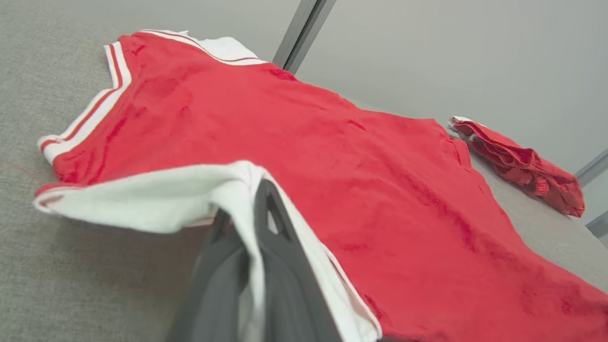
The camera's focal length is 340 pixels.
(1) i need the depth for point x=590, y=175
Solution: 116.7 cm
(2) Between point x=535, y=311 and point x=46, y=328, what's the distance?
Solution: 33.2 cm
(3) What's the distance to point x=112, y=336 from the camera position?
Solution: 14.2 cm
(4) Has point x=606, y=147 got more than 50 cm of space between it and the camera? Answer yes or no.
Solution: yes
